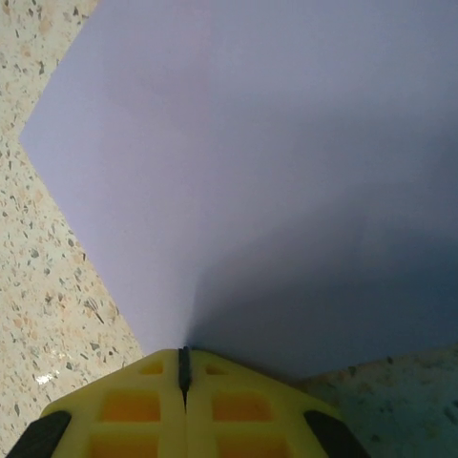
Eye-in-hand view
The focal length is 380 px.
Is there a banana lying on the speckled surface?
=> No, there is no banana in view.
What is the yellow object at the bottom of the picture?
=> It is the robot's or hand-held tool's gripper, with its fingers closed together.
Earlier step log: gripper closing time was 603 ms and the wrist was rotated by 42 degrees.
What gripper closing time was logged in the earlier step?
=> The logged gripper closing time was 603 ms.
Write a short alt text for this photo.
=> A yellow gripper reaches toward a plain, pale lavender sheet-like item on a speckled surface.
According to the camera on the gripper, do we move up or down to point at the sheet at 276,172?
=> up
